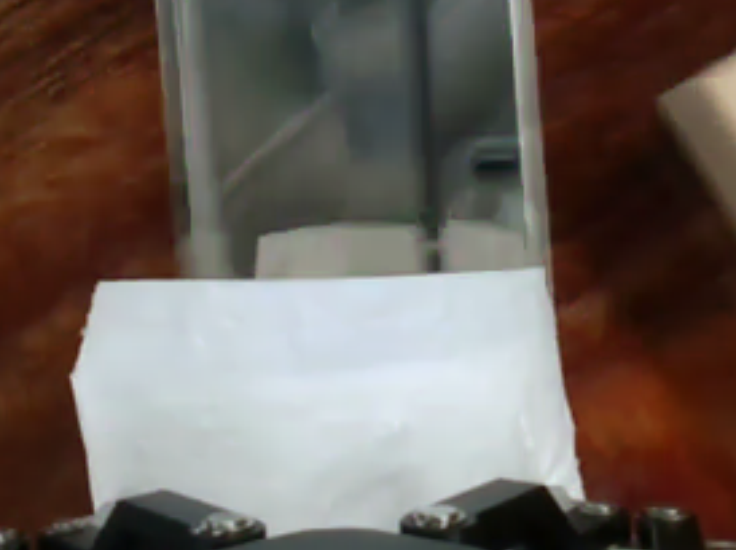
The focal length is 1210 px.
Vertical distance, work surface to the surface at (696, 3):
0 mm
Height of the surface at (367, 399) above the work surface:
151 mm
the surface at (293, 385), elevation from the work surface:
150 mm
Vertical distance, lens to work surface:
354 mm
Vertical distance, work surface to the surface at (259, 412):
153 mm
